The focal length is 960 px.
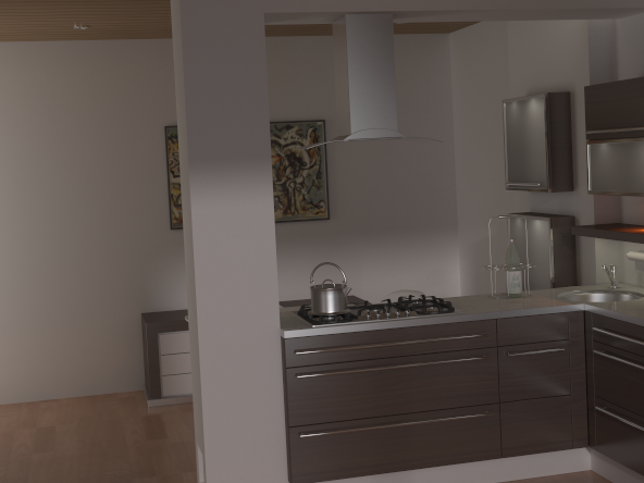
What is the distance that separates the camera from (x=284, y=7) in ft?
15.1

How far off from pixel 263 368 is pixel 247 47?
1.55 m

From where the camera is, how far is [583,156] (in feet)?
18.7

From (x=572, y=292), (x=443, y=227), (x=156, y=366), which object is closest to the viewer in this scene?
(x=572, y=292)

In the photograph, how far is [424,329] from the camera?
15.8 ft

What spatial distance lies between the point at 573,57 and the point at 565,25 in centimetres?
22

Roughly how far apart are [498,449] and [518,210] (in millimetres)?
2123

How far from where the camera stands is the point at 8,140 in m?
7.11

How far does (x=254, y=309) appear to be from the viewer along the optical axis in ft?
15.3

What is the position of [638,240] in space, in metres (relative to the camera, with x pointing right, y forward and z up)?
(1.61, 4.96, 0.00)

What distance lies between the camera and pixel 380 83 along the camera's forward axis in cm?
482

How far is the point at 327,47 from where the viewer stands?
767 cm

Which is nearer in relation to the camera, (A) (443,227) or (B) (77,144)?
(B) (77,144)

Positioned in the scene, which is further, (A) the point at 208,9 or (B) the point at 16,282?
(B) the point at 16,282

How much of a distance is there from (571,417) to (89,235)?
392cm

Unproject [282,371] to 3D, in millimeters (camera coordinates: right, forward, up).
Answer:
(-194, 4724, -632)

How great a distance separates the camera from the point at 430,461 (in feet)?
16.0

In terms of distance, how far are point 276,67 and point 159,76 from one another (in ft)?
3.04

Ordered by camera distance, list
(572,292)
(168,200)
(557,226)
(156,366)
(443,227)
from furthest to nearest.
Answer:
(443,227), (168,200), (156,366), (557,226), (572,292)

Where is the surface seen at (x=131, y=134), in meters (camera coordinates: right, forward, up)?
(-1.46, 7.33, 0.82)

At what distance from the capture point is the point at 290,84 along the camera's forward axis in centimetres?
762

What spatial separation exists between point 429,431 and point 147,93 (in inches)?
147
